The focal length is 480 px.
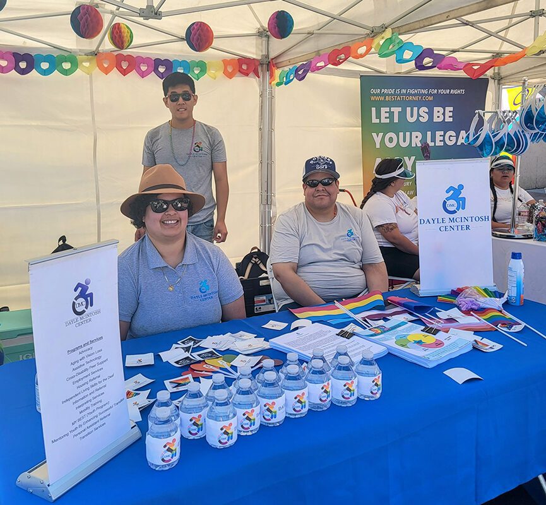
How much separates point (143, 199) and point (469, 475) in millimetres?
1482

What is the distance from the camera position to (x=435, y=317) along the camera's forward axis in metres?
1.88

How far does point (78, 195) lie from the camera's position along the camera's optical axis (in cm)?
402

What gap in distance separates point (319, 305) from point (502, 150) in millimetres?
1597

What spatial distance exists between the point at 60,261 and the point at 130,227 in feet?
11.5

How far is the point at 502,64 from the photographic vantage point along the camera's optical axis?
12.3 ft

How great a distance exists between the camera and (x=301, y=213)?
2.68m

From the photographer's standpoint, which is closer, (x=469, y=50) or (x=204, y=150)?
(x=204, y=150)

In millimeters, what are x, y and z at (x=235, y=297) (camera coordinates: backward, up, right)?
(-2049, -189, -158)

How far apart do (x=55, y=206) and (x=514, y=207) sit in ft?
11.4

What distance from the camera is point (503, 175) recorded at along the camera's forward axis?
4.17 m

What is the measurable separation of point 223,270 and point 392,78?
13.6 feet

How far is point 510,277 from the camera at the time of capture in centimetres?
206

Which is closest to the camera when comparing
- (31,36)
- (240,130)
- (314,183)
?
(314,183)

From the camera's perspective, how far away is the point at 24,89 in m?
3.69

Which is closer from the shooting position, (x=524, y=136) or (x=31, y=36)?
(x=524, y=136)

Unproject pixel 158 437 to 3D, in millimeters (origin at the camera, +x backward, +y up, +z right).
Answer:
(-955, -366, -228)

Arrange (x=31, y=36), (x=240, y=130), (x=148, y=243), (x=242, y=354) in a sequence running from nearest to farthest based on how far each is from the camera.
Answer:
(x=242, y=354) < (x=148, y=243) < (x=31, y=36) < (x=240, y=130)

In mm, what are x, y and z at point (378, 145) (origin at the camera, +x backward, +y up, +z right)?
(-5359, 1191, 1174)

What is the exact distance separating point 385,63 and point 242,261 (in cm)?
311

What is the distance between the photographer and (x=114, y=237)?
4355 millimetres

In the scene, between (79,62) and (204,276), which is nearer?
(204,276)

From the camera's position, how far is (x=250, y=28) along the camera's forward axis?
13.7ft
